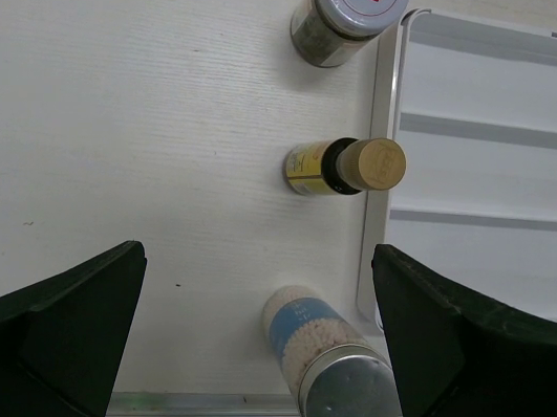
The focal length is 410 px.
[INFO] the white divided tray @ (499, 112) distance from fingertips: 345mm
